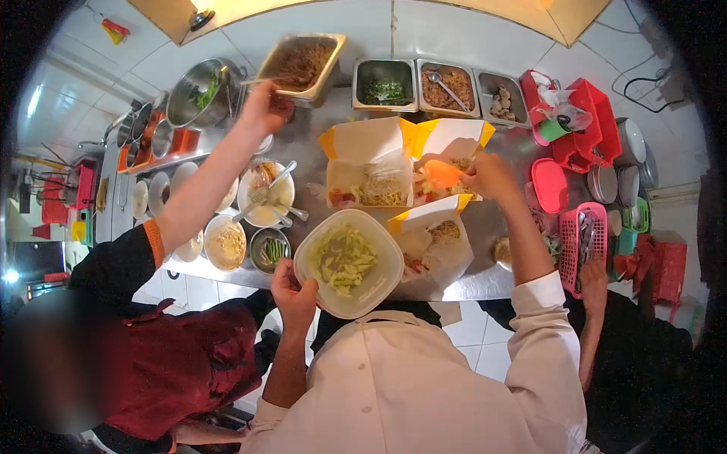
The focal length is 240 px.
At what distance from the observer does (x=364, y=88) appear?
577 mm

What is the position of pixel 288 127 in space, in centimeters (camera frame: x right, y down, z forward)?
(-22.0, -29.2, 62.1)

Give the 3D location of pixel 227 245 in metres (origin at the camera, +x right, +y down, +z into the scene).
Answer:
(-0.395, 0.054, 0.600)

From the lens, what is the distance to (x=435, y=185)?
526 millimetres

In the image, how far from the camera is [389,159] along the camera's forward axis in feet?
1.756

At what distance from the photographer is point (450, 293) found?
0.569m

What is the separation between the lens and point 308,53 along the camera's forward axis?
40.4cm

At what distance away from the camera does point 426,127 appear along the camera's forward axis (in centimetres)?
42.0

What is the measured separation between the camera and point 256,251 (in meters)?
0.579

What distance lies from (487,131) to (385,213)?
33.1 centimetres

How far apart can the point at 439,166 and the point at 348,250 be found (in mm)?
288

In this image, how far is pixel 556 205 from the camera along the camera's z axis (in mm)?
526

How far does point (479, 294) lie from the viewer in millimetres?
572

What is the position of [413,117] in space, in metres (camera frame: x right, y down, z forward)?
(0.133, -0.293, 0.566)

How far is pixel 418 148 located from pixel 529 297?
369 millimetres
